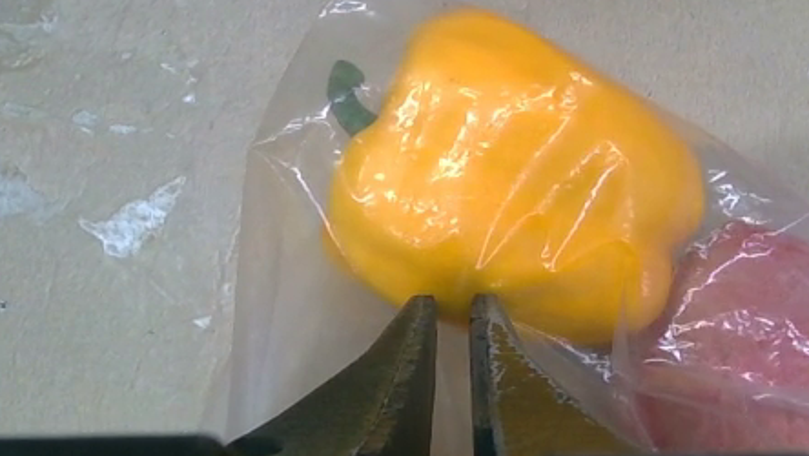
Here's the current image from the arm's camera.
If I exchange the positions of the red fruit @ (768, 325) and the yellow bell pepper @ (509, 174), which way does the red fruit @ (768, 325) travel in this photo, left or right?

left

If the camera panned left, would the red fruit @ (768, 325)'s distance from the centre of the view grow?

yes

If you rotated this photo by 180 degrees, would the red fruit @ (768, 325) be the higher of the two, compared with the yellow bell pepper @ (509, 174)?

yes

